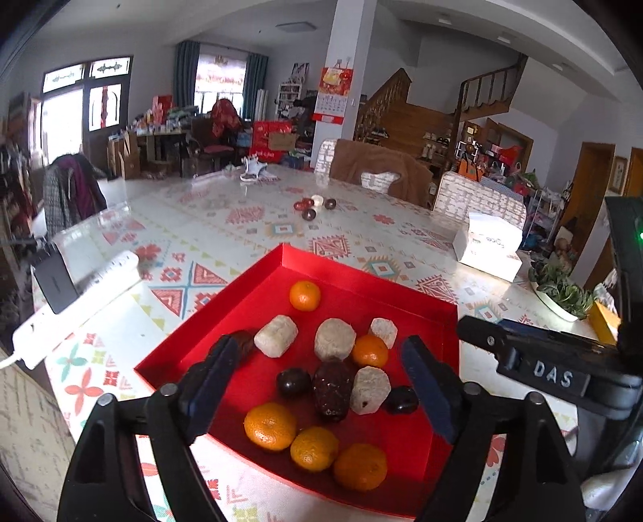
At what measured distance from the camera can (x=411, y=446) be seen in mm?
152

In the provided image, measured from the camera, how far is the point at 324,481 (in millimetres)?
125

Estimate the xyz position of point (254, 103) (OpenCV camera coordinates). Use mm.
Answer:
(-1835, -4611, 5500)

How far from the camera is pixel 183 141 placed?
2801 millimetres

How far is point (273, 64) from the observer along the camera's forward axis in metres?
5.04

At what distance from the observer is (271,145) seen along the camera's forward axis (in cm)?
248.2

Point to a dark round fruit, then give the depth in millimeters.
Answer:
[293, 382], 172 millimeters

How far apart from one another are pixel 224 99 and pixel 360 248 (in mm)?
3538

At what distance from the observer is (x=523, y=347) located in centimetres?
8.2

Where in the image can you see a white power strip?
[79, 304]

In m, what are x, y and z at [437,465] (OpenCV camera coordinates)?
(0.086, 0.144, 0.125)

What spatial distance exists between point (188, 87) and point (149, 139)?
207.6 centimetres

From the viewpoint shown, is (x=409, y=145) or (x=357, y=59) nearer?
(x=357, y=59)

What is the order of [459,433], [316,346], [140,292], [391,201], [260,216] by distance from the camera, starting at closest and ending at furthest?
1. [459,433]
2. [316,346]
3. [140,292]
4. [260,216]
5. [391,201]

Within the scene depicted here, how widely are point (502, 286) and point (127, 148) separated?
14.986 ft

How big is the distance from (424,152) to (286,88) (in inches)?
183.66

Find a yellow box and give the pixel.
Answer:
[603, 321]

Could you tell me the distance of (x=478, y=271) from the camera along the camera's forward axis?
41.4 cm

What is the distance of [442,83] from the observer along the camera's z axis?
339.9cm

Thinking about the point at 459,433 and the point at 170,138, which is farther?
the point at 170,138

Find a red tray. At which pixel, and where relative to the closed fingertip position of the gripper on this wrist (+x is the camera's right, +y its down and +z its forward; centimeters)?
(418,299), offset (11.4, -0.1, 14.2)
